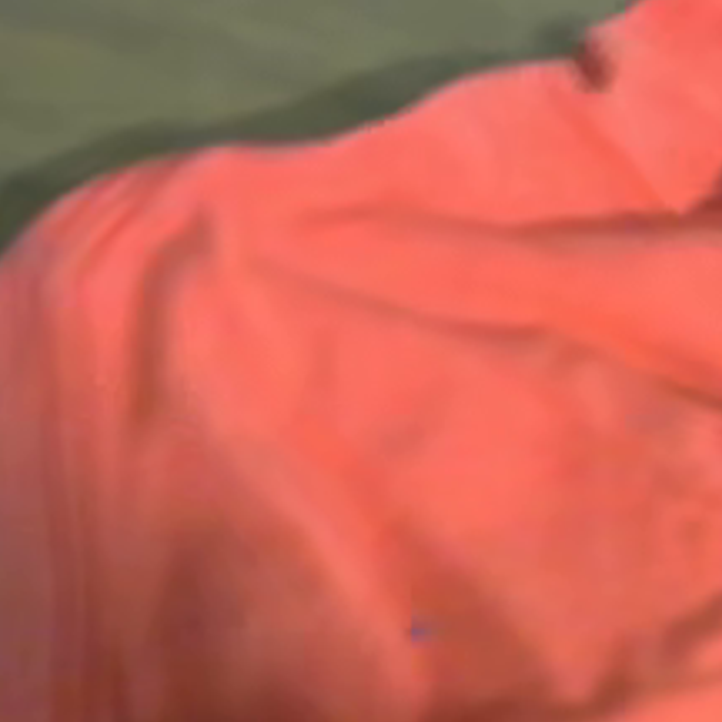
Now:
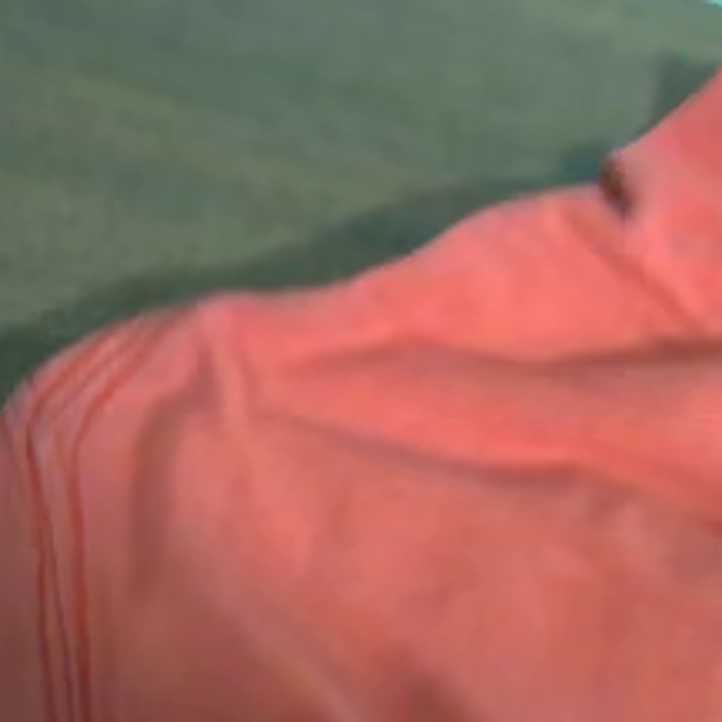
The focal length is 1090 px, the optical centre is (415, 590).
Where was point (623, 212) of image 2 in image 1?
[596, 87]
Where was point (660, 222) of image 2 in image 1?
[630, 99]
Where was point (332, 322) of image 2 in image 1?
[319, 179]
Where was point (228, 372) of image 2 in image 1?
[223, 224]
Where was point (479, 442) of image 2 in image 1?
[453, 299]
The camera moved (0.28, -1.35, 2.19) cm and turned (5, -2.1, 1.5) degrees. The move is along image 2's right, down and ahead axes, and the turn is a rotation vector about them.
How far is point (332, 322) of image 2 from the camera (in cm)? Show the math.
In image 1: (319, 179)
Lens distortion: small
Without the rotation = (319, 179) rotated by (-5, 2.1, -1.5) degrees = (352, 287)
Shift in y = 287 − 322 = -35 px
Pixels from centre = 287 − 590 = -303 px
Depth = (focal length × move down − pixels from centre × move ahead) ÷ shift = (1090 × (-1.35) − (-303) × 2.19) ÷ (-35) = (-1471.5 − (-663.57)) ÷ (-35) = -807.93 ÷ (-35) = 23.1 cm
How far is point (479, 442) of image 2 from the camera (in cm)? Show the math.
In image 1: (453, 299)
Lens distortion: small
Without the rotation = (453, 299) rotated by (-5, 2.1, -1.5) degrees = (486, 397)
Shift in y = 397 − 442 = -45 px
Pixels from centre = 397 − 590 = -193 px
Depth = (focal length × move down − pixels from centre × move ahead) ÷ shift = (1090 × (-1.35) − (-193) × 2.19) ÷ (-45) = (-1471.5 − (-422.67)) ÷ (-45) = -1048.83 ÷ (-45) = 23.3 cm
